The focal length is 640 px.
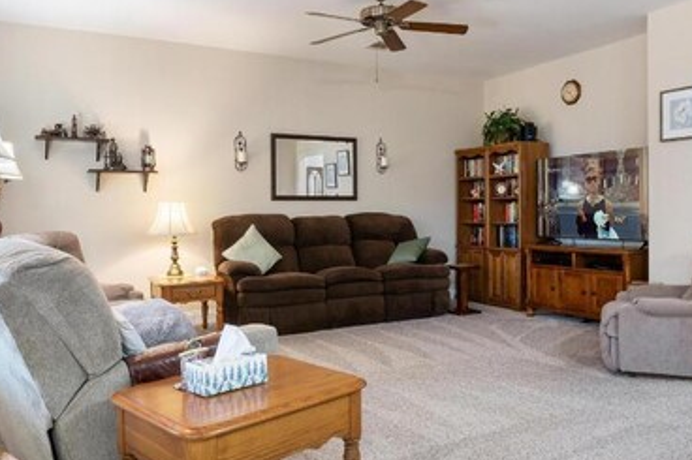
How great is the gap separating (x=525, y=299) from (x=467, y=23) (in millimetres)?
2867

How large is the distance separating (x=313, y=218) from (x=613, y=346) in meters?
3.30

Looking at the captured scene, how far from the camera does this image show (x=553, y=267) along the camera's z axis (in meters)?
6.05

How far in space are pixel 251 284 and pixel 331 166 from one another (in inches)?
73.6

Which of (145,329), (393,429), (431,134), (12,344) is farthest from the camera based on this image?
(431,134)

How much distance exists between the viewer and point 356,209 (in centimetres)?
694

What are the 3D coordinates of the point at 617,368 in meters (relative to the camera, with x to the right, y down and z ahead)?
(1.74, 0.89, 4.00)

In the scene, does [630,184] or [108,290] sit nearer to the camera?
[108,290]

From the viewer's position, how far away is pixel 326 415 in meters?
2.05

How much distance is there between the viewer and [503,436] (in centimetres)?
301

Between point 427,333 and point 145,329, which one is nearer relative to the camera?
point 145,329

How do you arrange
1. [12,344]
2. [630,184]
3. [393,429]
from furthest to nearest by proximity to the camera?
[630,184] → [393,429] → [12,344]

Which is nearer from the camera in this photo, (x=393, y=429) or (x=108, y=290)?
(x=393, y=429)

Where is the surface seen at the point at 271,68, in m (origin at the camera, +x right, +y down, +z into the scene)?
(-0.74, -1.64, 6.44)

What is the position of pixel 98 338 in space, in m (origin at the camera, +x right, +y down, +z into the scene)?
(-0.80, 0.35, 2.14)

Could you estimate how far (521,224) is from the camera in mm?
6600

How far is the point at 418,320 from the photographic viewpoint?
20.2 feet

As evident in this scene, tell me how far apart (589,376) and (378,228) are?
314 cm

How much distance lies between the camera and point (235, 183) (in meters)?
6.27

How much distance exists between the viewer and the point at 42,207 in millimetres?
5484

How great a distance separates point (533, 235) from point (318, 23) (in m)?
3.11

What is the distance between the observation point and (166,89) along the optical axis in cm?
595

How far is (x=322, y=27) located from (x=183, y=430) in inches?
172
